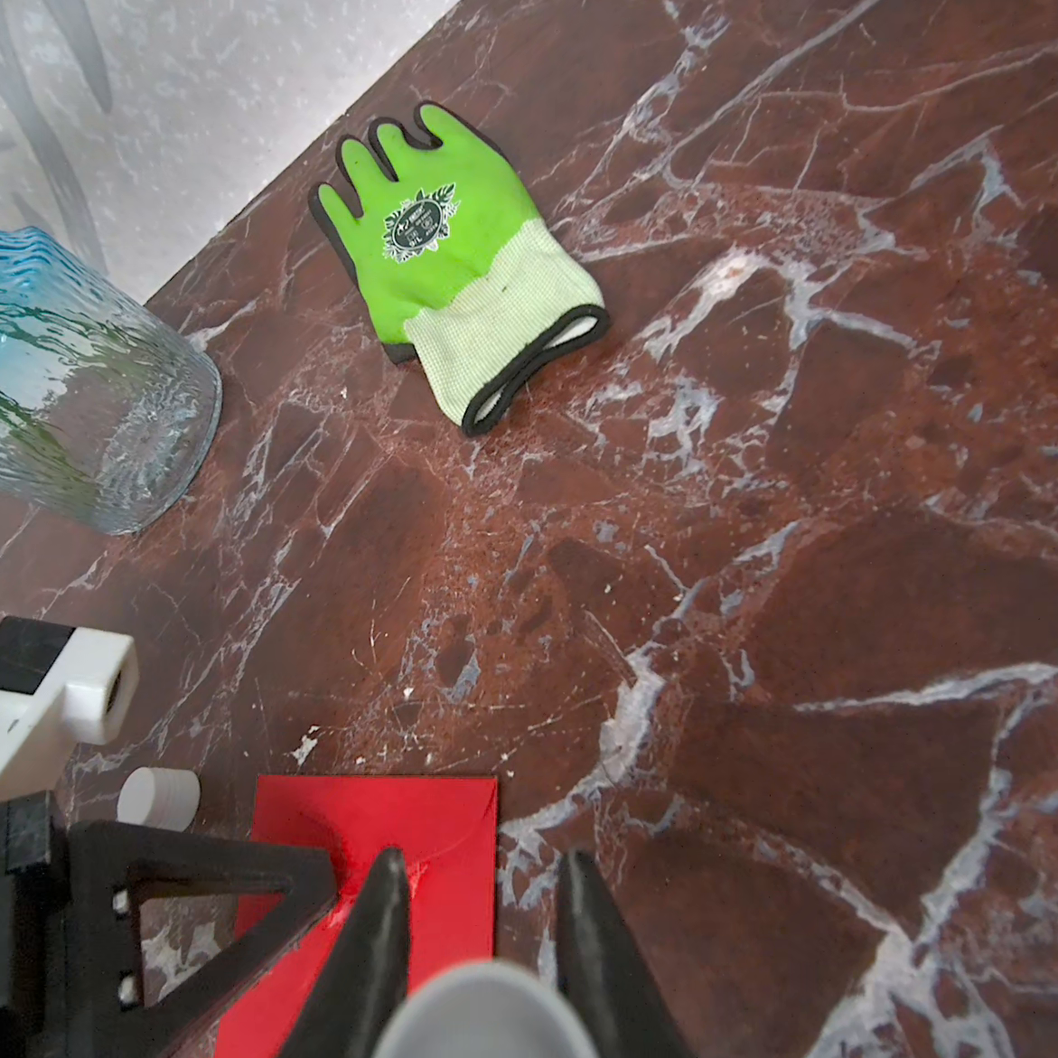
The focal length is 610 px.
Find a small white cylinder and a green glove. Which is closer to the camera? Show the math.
Small white cylinder: at (158, 799), depth ≈ 25.0 cm
Green glove: at (483, 302), depth ≈ 27.9 cm
Compare the depths: 25.0 < 27.9
Answer: small white cylinder
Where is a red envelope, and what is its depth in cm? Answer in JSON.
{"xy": [351, 818], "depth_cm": 22.4}
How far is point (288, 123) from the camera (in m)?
0.464
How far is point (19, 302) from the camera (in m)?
0.289
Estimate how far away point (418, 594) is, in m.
0.248
